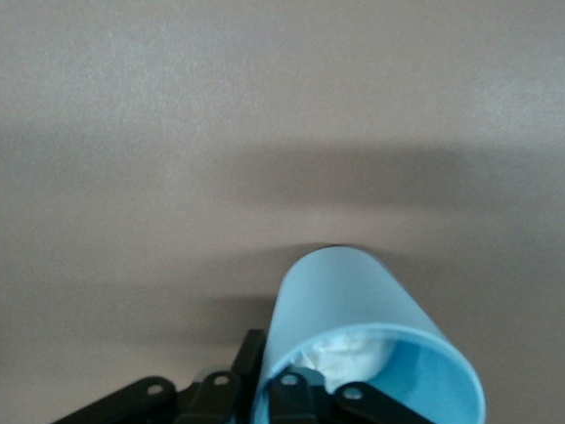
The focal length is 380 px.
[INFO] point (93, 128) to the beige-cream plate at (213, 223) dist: not in view
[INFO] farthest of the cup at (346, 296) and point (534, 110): point (534, 110)
